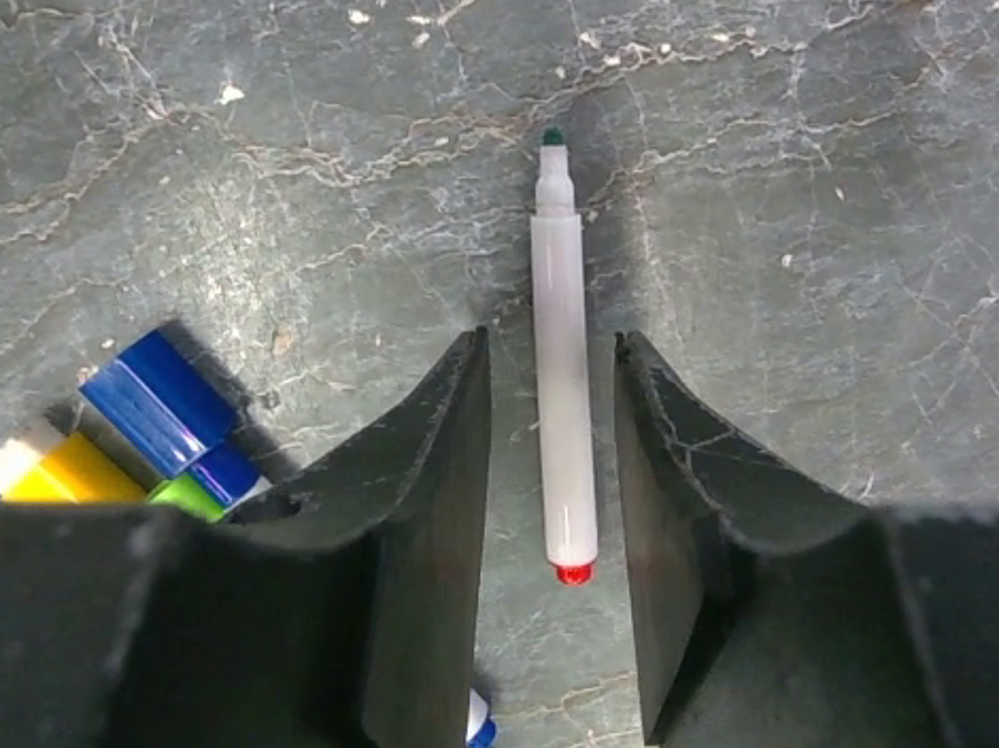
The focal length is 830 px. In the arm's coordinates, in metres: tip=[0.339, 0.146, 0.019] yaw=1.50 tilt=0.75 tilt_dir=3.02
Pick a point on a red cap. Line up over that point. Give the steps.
Red cap: pixel (570, 572)
Going straight down, the gripper lands at: (552, 356)
Offset right in the picture ~ 0.003 m
Offset up in the picture ~ -0.045 m
Picture right, in the arm's axes = (cos(yaw), sin(yaw)) = (cos(1.50), sin(1.50)) = (0.071, 0.997)
Picture up, in the arm's axes = (-sin(yaw), cos(yaw)) = (-0.997, 0.071)
Move = offset right * picture right + offset up * picture up = 0.003 * (0.071, 0.997) + (-0.045) * (-0.997, 0.071) = (0.045, 0.000) m
Goal = tip + move = (0.339, 0.146) + (0.045, 0.000) = (0.384, 0.146) m
Length of the move = sqrt(0.045**2 + 0.000**2) = 0.045 m
Lined up before the move (within 0.02 m)? 0.045 >= 0.02, so no
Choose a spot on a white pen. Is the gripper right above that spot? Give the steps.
White pen: pixel (555, 226)
Going straight down, the gripper lands at: (552, 356)
Offset right in the picture ~ 0.000 m
Offset up in the picture ~ 0.024 m
Picture right, in the arm's axes = (cos(yaw), sin(yaw)) = (cos(1.50), sin(1.50)) = (0.071, 0.997)
Picture up, in the arm's axes = (-sin(yaw), cos(yaw)) = (-0.997, 0.071)
Move = offset right * picture right + offset up * picture up = 0.000 * (0.071, 0.997) + 0.024 * (-0.997, 0.071) = (-0.024, 0.002) m
Goal = tip + move = (0.339, 0.146) + (-0.024, 0.002) = (0.315, 0.148) m
Length of the move = sqrt((-0.024)**2 + 0.002**2) = 0.024 m
Lined up (within 0.02 m)? 0.024 >= 0.02, so no
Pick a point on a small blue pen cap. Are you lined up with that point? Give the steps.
Small blue pen cap: pixel (149, 392)
Going straight down, the gripper lands at: (552, 356)
Offset right in the picture ~ -0.070 m
Offset up in the picture ~ -0.004 m
Picture right, in the arm's axes = (cos(yaw), sin(yaw)) = (cos(1.50), sin(1.50)) = (0.071, 0.997)
Picture up, in the arm's axes = (-sin(yaw), cos(yaw)) = (-0.997, 0.071)
Move = offset right * picture right + offset up * picture up = -0.070 * (0.071, 0.997) + (-0.004) * (-0.997, 0.071) = (-0.001, -0.070) m
Goal = tip + move = (0.339, 0.146) + (-0.001, -0.070) = (0.338, 0.076) m
Length of the move = sqrt((-0.001)**2 + (-0.070)**2) = 0.070 m
Lined up (within 0.02 m)? 0.070 >= 0.02, so no
